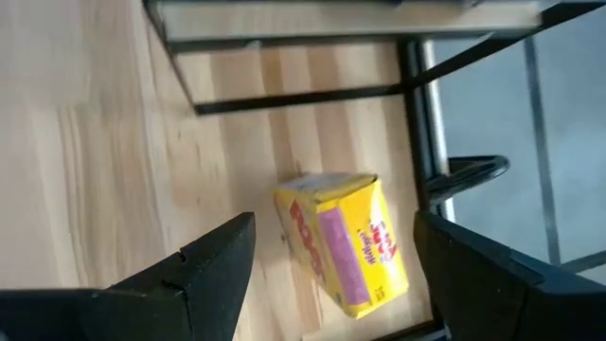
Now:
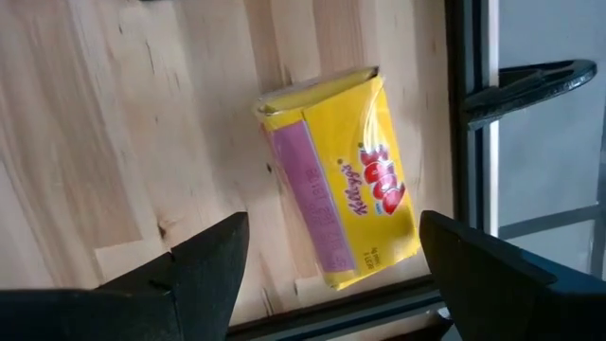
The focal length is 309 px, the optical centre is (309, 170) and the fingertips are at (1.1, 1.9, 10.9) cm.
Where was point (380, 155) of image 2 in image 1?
[381, 227]
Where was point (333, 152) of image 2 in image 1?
[355, 225]
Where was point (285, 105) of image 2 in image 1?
[325, 198]
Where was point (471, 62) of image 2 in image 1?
[427, 158]
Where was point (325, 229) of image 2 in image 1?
[350, 274]
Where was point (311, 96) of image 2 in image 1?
[340, 192]
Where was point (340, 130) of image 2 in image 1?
[358, 212]
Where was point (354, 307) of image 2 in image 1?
out of view
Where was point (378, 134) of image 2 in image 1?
[379, 213]
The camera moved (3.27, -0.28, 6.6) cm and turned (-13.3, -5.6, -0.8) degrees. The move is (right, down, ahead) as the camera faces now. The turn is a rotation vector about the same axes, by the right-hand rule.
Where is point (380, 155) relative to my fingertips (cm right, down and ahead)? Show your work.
Match in image 1: (381, 227)
Lens distortion: small
Without the rotation = (381, 227) rotated by (13.3, 5.6, 0.8) degrees = (412, 156)
Disparity in x = 412 - 380 = 32 px
Pixels from centre = 412 - 309 = 103 px
Depth = (focal length × move right - pixels from centre × move ahead) / disparity = (309 × 3.27 - 103 × 6.6) / 32 = (1010.43 - 679.8) / 32 = 330.63 / 32 = 10.3 cm
Right of the camera = (x - centre x) × depth / focal length = (380 - 309) × 10.3 / 309 = 2.4 cm
Down from the camera = (y - centre y) × depth / focal length = (155 - 170) × 10.3 / 309 = -0.5 cm
From the fingertips = (right, down, depth) - fingertips = (2.4, -0.5, 10.3) - (1.1, 1.9, 10.9) = (1.3, -2.4, -0.6) cm
Between the fingers? no
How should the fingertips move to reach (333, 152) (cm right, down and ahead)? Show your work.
Match in image 1: (355, 225)
Lens distortion: small
Without the rotation = (355, 225) rotated by (13.3, 5.6, 0.8) degrees = (385, 154)
Disparity in x = 385 - 333 = 52 px
Pixels from centre = 385 - 309 = 76 px
Depth = (focal length × move right - pixels from centre × move ahead) / disparity = (309 × 3.27 - 76 × 6.6) / 52 = (1010.43 - 501.6) / 52 = 508.83 / 52 = 9.8 cm
Right of the camera = (x - centre x) × depth / focal length = (333 - 309) × 9.8 / 309 = 0.8 cm
Down from the camera = (y - centre y) × depth / focal length = (152 - 170) × 9.8 / 309 = -0.6 cm
From the fingertips = (right, down, depth) - fingertips = (0.8, -0.6, 9.8) - (1.1, 1.9, 10.9) = (-0.3, -2.5, -1.1) cm
Between the fingers? no
